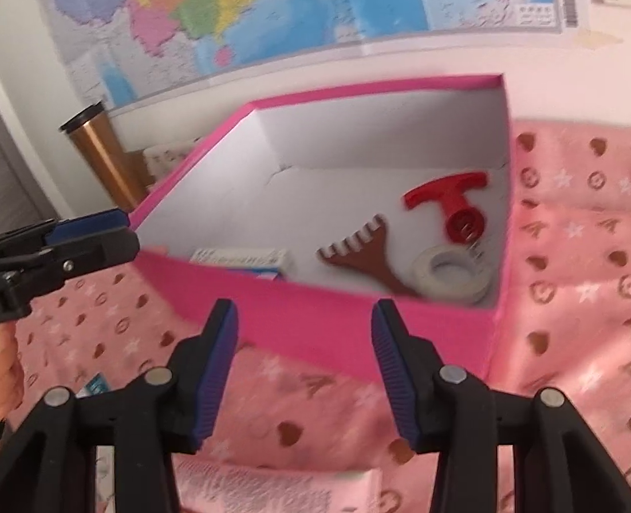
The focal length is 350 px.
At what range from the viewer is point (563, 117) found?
0.883 feet

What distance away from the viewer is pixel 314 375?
24.7 centimetres

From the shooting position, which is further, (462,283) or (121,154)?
(121,154)

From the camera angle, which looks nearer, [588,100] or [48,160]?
[588,100]

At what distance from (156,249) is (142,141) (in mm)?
451

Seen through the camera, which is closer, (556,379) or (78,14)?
(556,379)

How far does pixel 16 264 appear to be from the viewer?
0.402ft

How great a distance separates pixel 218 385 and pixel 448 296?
0.191 m

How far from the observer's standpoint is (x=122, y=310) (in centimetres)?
36.1

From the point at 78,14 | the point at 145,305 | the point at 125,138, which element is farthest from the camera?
the point at 125,138

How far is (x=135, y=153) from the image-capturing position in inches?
24.34

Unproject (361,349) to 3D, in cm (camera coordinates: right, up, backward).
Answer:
(2.6, -5.3, -19.4)

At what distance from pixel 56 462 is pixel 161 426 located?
2.6cm

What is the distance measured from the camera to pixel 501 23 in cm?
23.7

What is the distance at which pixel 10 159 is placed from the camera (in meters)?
0.994

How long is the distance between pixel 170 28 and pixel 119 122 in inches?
12.34

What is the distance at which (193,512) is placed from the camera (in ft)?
0.590

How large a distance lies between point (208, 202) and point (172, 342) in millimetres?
152

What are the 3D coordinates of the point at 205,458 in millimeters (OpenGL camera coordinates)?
(-76, -147, -214)

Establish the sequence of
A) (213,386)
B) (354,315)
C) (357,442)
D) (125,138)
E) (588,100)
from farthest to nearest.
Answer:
1. (125,138)
2. (588,100)
3. (357,442)
4. (354,315)
5. (213,386)

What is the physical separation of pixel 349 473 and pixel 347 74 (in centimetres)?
37.4

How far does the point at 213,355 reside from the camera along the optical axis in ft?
0.292

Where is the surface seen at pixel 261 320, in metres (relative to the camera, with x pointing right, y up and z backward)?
(-0.034, -0.042, -0.225)
